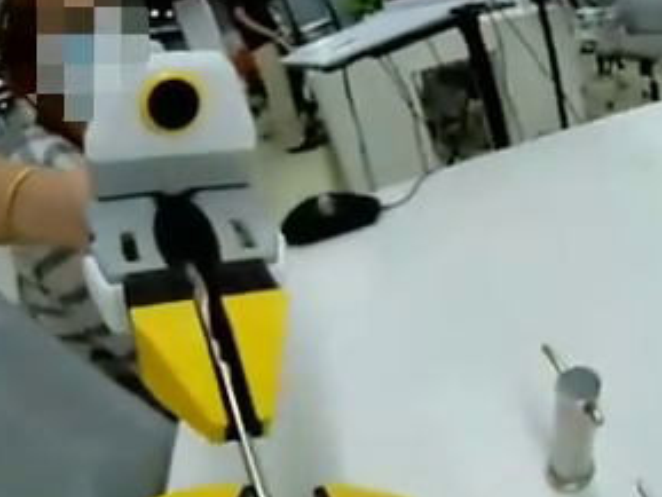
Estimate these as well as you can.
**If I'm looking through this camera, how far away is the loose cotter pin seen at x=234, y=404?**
159 mm

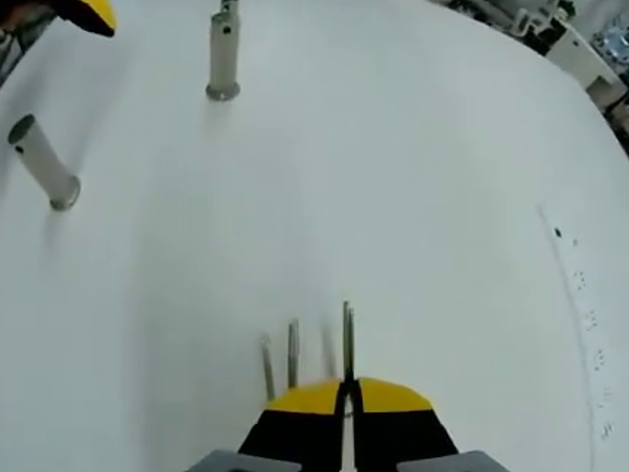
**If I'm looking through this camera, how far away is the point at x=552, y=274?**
212 mm

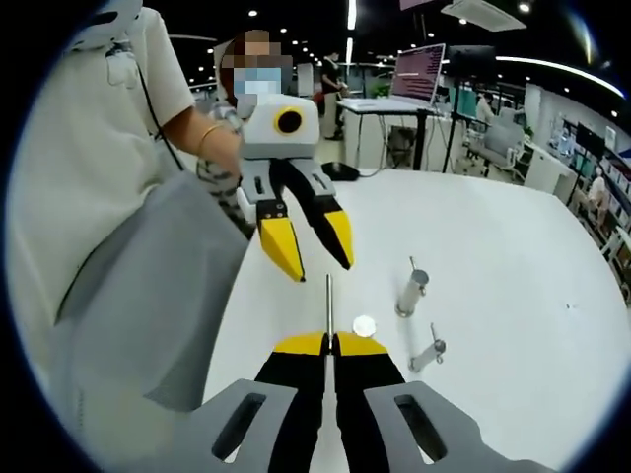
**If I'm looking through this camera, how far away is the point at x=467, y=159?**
2301 mm

